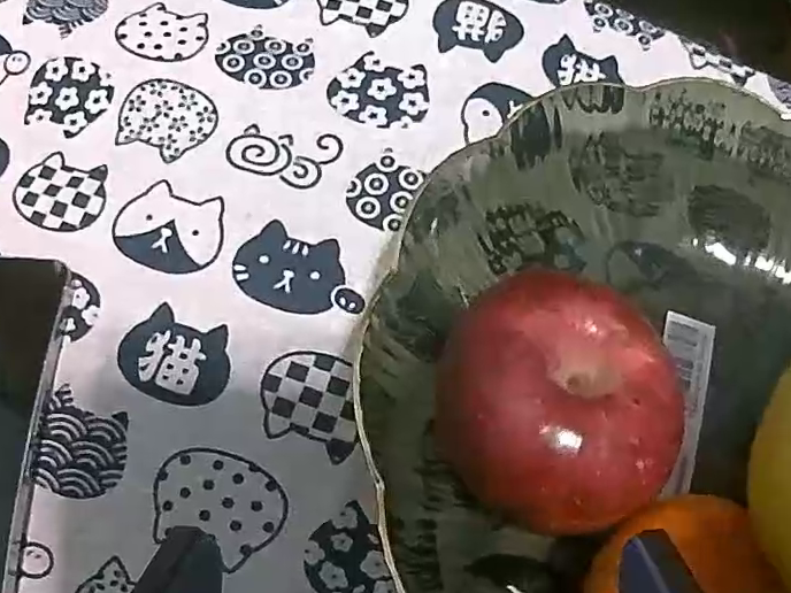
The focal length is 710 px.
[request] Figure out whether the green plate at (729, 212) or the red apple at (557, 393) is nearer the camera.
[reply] The red apple
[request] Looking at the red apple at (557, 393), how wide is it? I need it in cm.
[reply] About 6.9 centimeters
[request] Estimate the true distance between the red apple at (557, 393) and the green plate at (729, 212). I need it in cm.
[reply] About 15.7 centimeters
